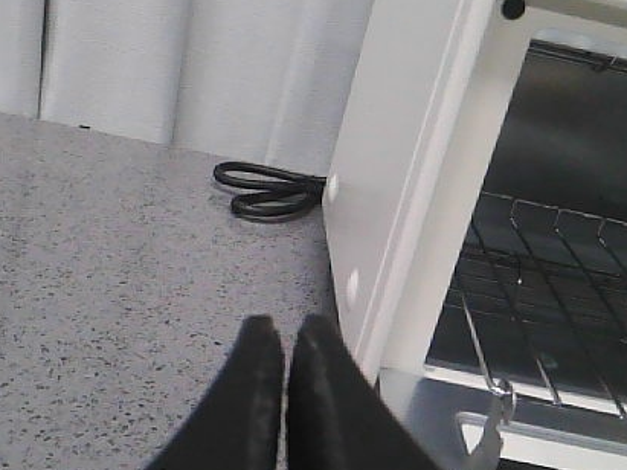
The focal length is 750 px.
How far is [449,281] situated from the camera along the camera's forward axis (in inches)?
11.67

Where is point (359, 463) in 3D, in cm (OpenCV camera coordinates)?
(0.4, 2.2, 7.6)

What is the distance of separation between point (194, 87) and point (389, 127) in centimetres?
32.8

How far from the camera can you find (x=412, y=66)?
11.87 inches

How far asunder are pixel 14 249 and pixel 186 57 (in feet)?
0.83

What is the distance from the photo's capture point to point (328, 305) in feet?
1.42

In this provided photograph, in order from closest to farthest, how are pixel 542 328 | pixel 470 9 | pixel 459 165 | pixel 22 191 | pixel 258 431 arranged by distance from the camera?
pixel 258 431
pixel 470 9
pixel 459 165
pixel 542 328
pixel 22 191

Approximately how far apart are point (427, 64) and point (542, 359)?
0.15 meters

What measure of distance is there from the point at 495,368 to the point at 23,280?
232 mm

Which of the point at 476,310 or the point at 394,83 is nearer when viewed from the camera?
the point at 394,83

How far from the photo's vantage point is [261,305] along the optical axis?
0.41 m

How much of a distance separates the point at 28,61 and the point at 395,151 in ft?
1.26

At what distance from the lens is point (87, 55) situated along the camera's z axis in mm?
573

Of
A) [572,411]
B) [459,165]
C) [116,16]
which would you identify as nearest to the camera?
[459,165]

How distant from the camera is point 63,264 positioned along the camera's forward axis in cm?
40.4

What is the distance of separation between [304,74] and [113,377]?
328mm

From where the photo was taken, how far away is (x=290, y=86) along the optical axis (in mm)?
594

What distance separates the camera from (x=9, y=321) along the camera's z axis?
350mm

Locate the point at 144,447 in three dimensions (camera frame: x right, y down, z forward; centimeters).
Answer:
(-6.5, 8.1, 29.9)

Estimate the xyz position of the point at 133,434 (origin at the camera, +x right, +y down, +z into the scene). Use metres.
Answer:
(-0.071, 0.077, 0.304)

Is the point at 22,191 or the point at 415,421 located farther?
the point at 22,191

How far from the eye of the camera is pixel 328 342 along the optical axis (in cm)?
10.1

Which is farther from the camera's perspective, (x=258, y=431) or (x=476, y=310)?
(x=476, y=310)
